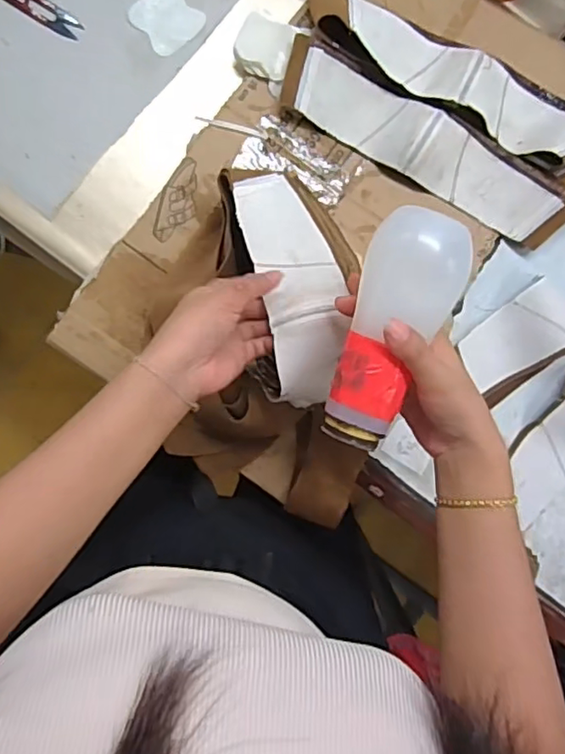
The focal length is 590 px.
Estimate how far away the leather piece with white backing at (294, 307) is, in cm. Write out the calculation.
Endpoints: (285, 175), (285, 403)
True span ≈ 20.1 cm
Apparent span = 403 - 175 = 228 px
Distance = focal length × true span / apparent span = 590 × 20.1 / 228 = 52.0 cm
